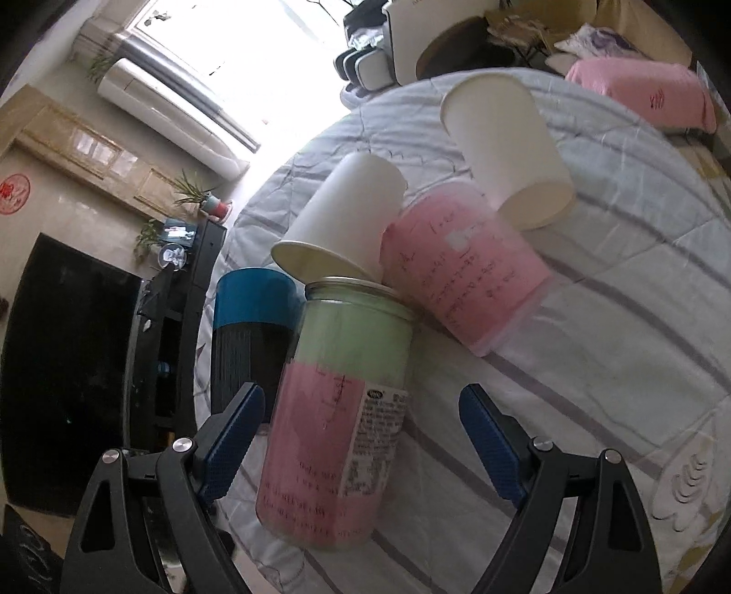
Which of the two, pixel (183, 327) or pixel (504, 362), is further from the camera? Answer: pixel (183, 327)
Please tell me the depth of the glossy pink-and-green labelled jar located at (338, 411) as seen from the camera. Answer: 11.2 cm
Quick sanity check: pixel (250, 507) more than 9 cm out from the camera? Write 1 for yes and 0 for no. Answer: 1
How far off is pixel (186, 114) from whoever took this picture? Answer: 148.7 cm
